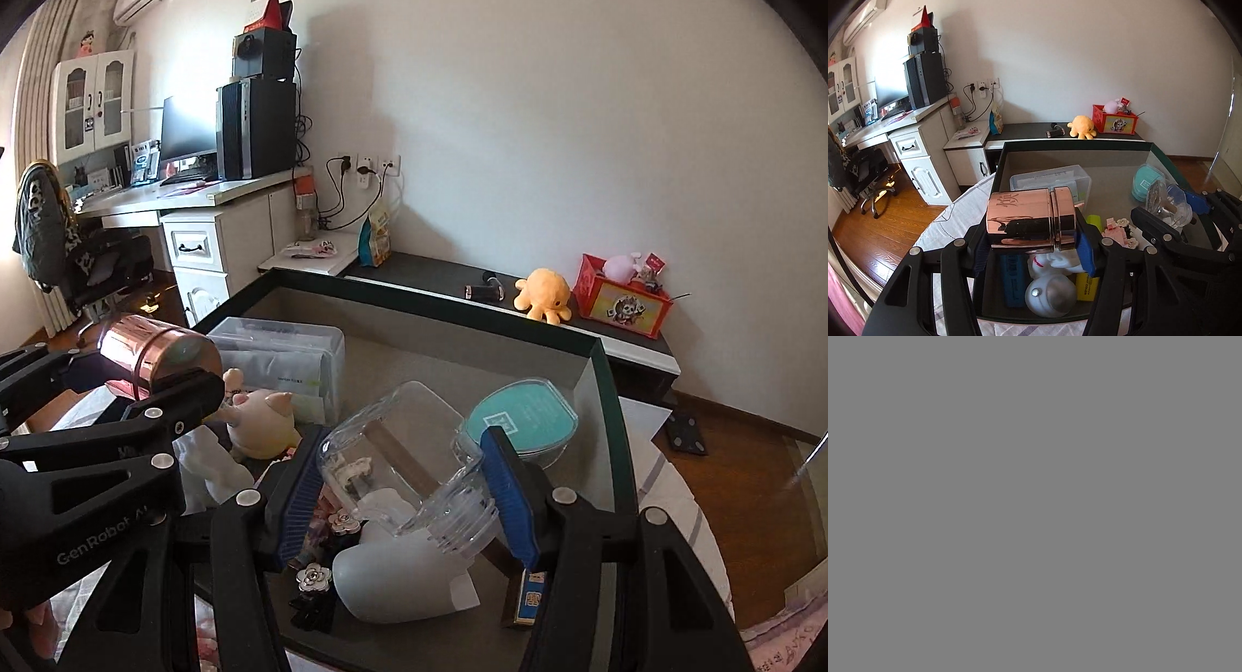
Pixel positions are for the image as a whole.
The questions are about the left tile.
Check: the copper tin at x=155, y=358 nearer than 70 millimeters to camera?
No

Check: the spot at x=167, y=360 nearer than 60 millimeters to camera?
No

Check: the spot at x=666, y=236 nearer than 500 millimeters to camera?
No

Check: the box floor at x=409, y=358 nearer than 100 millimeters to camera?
No

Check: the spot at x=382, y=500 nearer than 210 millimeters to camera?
Yes

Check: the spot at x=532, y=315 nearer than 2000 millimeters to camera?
Yes

